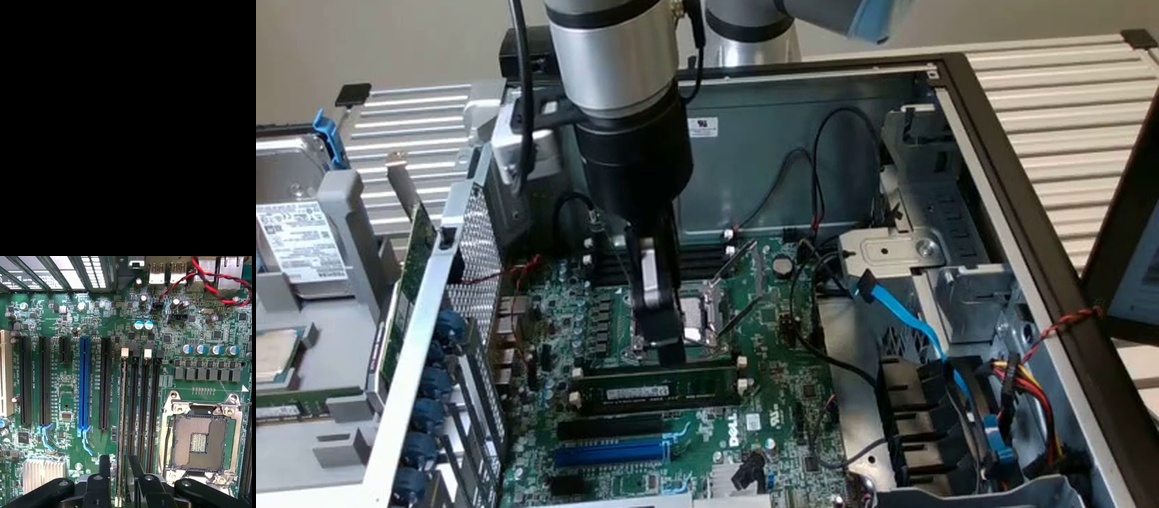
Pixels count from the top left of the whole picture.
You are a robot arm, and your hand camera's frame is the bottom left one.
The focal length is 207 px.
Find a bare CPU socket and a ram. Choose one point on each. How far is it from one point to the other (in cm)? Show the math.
Bare CPU socket: pixel (200, 439), depth ≈ 20.5 cm
Ram: pixel (121, 414), depth ≈ 20.8 cm
Difference across the image ≈ 8.3 cm
Depth difference = 20.8 − 20.5 = 0.3 cm
Distance = √(difference across the image² + depth difference²) = √(8.3² + 0.3²) = 8.3 cm
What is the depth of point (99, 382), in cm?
20.8
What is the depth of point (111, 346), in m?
0.203
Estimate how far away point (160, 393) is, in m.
0.204
